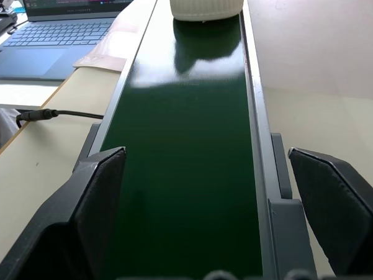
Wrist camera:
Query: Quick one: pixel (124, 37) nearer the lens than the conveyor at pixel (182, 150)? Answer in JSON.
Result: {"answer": false}
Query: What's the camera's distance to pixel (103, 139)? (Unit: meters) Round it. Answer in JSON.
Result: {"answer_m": 0.13}
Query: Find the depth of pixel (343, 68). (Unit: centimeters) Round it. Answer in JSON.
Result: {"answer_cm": 23}
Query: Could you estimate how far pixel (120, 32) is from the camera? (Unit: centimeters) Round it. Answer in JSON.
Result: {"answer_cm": 33}
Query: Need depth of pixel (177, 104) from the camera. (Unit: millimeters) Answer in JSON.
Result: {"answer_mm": 151}
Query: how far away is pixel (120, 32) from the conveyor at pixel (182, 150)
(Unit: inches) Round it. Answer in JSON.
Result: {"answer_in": 11}
